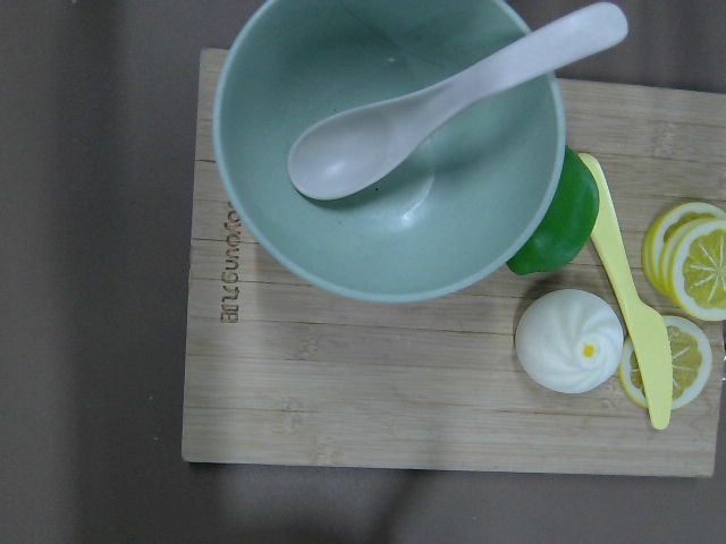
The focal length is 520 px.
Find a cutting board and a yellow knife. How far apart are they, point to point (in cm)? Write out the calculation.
Cutting board: pixel (306, 376), depth ≈ 30.7 cm
Yellow knife: pixel (643, 322), depth ≈ 31.5 cm
Offset across the image ≈ 20.4 cm
Depth offset = 31.5 - 30.7 = 0.8 cm
Total distance = √(offset across the image² + depth offset²) = √(20.4² + 0.8²) = 20.4 cm
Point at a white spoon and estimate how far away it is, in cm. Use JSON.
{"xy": [348, 150], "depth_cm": 23.9}
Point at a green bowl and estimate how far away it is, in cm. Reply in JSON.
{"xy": [424, 232], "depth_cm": 24.6}
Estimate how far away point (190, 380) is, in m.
0.303
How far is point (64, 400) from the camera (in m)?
0.315
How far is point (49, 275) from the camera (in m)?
0.311
